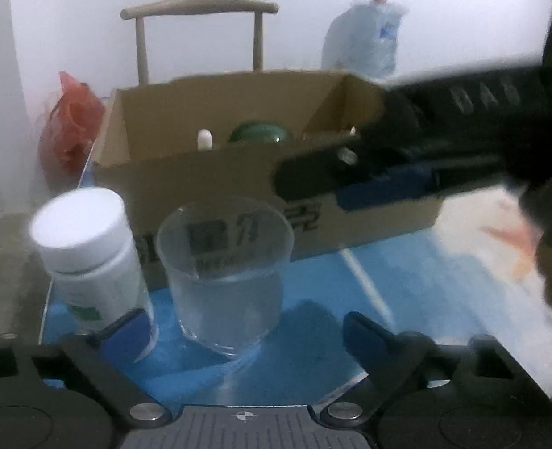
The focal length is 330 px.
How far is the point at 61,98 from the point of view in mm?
965

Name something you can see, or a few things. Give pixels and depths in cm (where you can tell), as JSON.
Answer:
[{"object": "clear glass", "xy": [226, 275]}, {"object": "white bottle", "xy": [88, 256], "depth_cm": 13.2}, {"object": "red bag", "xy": [71, 128], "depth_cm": 96.3}, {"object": "green ball", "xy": [257, 132]}, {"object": "blue table", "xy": [326, 294], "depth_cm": 25.5}, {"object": "pale blue bag", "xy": [363, 37], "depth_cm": 147.1}]

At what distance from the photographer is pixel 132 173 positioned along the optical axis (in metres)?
0.172

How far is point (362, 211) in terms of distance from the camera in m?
0.255

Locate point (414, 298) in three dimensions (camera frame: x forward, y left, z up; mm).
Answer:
(256, -115, -59)

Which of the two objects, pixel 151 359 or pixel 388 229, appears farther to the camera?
pixel 388 229

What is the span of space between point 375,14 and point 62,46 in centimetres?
149.8

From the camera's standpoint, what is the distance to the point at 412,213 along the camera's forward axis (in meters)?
0.282

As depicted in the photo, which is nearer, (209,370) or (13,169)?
(209,370)

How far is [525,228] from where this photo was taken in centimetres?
35.7

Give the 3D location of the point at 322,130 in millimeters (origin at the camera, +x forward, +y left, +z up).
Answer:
(446, -65, 129)

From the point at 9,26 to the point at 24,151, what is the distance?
0.479 m

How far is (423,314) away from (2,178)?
1410 millimetres

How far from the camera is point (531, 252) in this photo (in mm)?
317

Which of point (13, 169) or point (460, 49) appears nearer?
point (13, 169)

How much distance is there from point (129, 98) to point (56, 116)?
91.9 cm

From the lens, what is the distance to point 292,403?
18.1 centimetres

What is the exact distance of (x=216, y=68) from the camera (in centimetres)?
155.6
